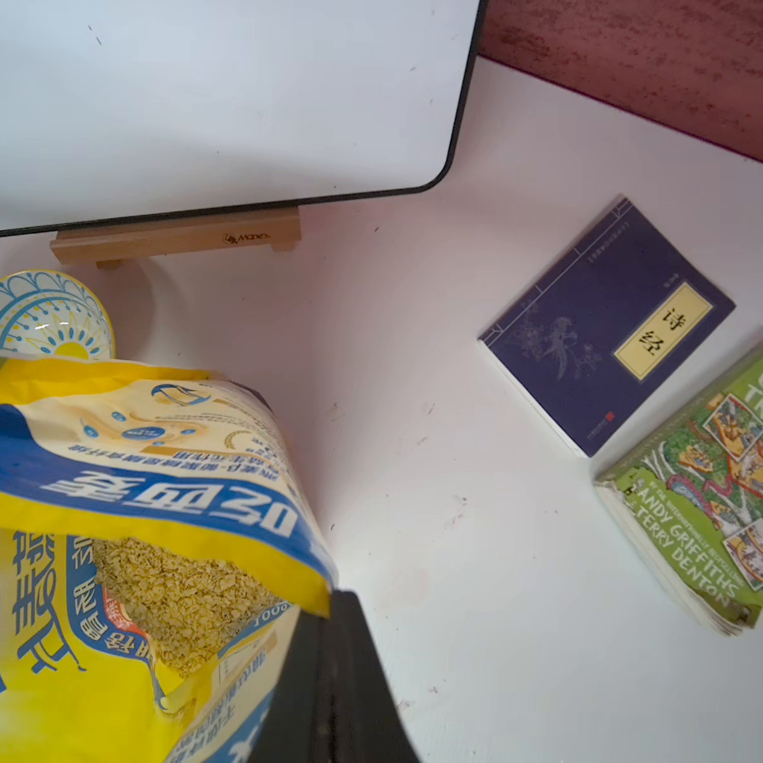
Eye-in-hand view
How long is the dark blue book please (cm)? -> Around 18.6 cm
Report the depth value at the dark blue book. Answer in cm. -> Around 38.0 cm
